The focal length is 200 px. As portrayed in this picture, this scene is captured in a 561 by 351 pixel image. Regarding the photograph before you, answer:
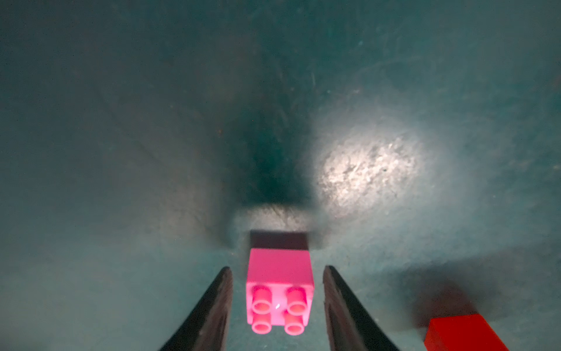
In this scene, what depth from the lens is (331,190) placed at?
8.6 centimetres

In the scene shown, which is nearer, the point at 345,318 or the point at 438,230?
the point at 345,318

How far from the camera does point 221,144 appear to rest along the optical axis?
0.078 metres

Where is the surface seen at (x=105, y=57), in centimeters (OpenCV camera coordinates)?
(-5.8, -3.6, 6.5)

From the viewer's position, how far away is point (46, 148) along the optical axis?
0.260 feet

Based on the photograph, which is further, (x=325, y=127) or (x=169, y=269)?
(x=169, y=269)

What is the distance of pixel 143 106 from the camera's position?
0.072 m

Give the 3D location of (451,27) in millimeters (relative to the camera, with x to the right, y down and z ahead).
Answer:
(53, -42, 60)

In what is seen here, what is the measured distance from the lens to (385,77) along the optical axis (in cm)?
6.7

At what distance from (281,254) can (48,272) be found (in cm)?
13.5

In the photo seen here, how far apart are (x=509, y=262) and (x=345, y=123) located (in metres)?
0.119

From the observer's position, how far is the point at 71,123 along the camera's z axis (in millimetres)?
75

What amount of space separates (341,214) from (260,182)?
0.041 m

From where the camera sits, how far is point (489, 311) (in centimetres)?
12.3

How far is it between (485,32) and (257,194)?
93 mm

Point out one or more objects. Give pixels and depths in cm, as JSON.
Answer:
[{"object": "pink brick", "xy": [279, 291], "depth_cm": 8.7}]

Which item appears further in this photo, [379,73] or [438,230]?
[438,230]

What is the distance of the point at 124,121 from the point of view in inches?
2.93
